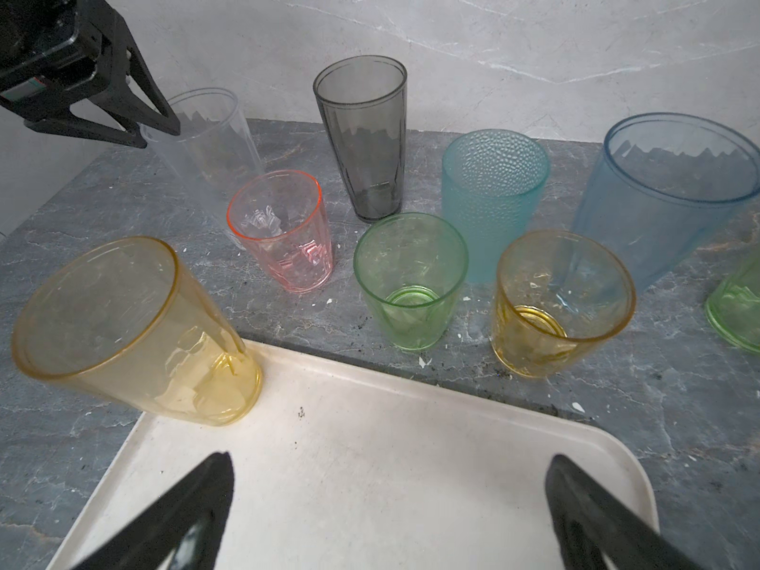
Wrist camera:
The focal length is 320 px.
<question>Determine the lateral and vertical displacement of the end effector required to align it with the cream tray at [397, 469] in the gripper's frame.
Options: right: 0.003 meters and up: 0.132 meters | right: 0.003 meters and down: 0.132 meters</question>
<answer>right: 0.003 meters and down: 0.132 meters</answer>
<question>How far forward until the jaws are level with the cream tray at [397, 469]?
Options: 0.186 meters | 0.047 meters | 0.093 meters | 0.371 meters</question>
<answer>0.093 meters</answer>
